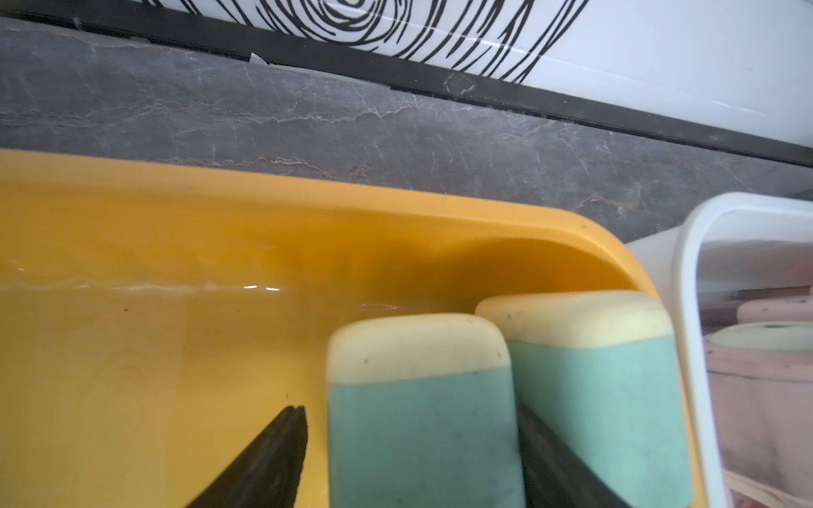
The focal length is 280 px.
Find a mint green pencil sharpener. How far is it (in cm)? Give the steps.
Position in the image: (422, 422)
Edges: (328, 414), (515, 409)
Span in the image = √((515 − 328)² + (414 − 409)²) = 187 px
Actual span ≈ 5.1 cm
Depth = focal length × actual span ÷ span in the image = 280 × 5.1 ÷ 187 = 7.6 cm
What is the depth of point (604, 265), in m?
0.11
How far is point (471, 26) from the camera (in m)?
0.20
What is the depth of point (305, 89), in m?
0.17
